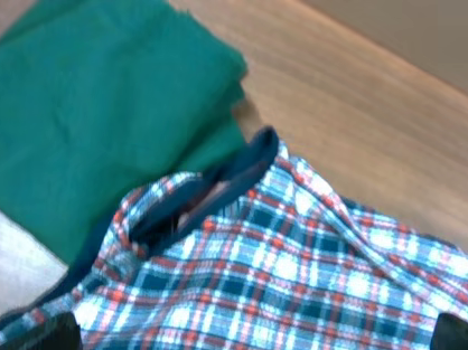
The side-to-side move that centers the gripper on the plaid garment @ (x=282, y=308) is two centimetres right.
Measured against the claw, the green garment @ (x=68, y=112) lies left.
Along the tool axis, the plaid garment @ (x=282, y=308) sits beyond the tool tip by twenty centimetres.
